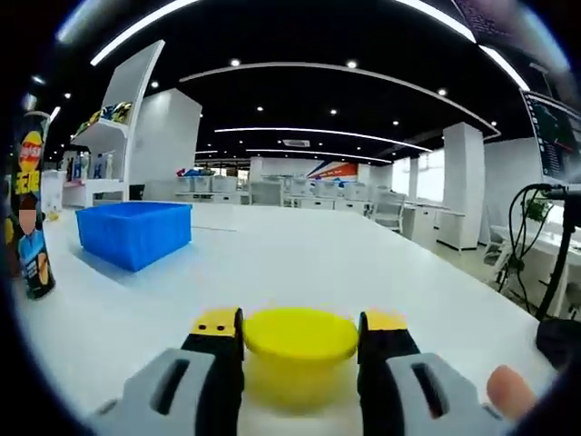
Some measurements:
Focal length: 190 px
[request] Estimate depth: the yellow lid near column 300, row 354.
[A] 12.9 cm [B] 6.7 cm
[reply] [B] 6.7 cm
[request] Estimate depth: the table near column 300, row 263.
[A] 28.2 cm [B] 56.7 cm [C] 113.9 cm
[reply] [A] 28.2 cm
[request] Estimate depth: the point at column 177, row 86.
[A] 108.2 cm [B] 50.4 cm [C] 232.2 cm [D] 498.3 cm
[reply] [C] 232.2 cm
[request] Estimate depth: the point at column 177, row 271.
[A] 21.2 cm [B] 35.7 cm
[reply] [A] 21.2 cm
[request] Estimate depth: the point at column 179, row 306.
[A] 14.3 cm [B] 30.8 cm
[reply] [A] 14.3 cm
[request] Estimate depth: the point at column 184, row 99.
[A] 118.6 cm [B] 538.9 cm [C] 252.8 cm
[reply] [C] 252.8 cm
